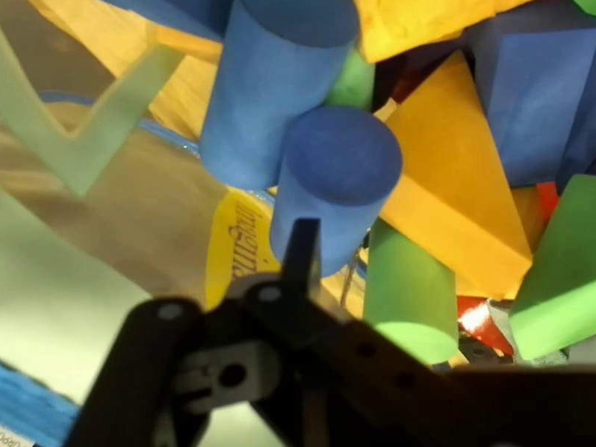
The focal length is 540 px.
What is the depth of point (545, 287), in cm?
20.3
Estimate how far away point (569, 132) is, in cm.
24.4
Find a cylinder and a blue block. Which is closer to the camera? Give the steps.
Cylinder: at (411, 283), depth ≈ 20.5 cm
Blue block: at (293, 29), depth ≈ 15.9 cm
Comparison: 15.9 < 20.5
Answer: blue block
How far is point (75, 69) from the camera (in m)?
0.375
